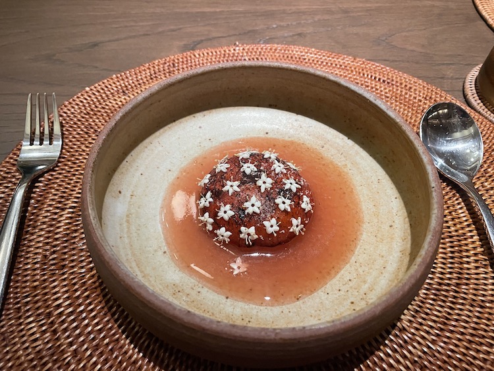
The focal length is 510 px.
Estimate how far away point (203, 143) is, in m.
0.367
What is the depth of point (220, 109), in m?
0.380
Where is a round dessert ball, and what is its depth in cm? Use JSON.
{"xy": [254, 199], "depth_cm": 31.6}
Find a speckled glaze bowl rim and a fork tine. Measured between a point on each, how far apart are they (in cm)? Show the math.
Speckled glaze bowl rim: pixel (255, 333), depth ≈ 23.2 cm
Fork tine: pixel (27, 124), depth ≈ 36.1 cm
Gap in the image plane ≈ 19.2 cm
Depth gap = 36.1 − 23.2 = 12.9 cm
Total distance = √(gap in the image plane² + depth gap²) = √(19.2² + 12.9²) = 23.1 cm
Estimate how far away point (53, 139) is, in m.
0.356
